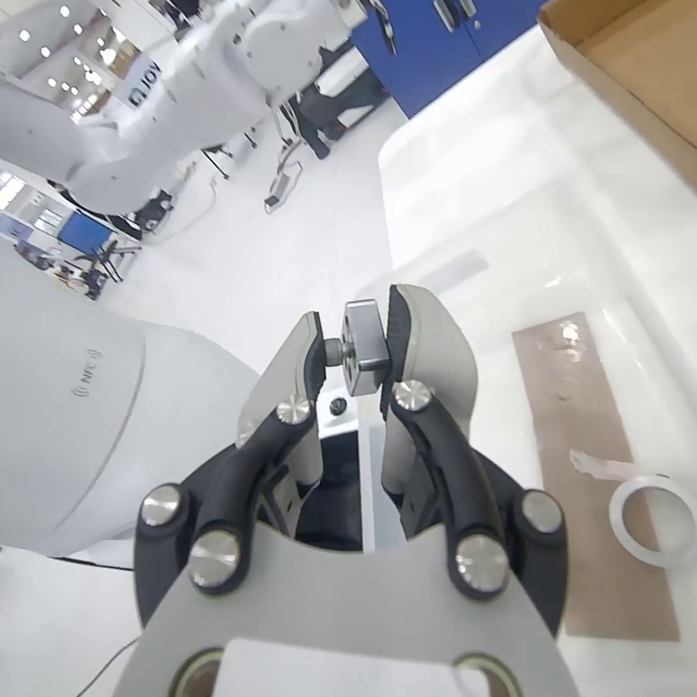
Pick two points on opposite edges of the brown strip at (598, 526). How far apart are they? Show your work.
Actual span: about 21.5 cm
Opposite edges: (553, 321), (624, 638)
Span in the image = sqrt((624 - 553)^2 + (638 - 321)^2) = 325 px
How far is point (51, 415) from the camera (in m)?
0.239
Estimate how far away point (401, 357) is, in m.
0.106
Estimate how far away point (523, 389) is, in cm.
30.0
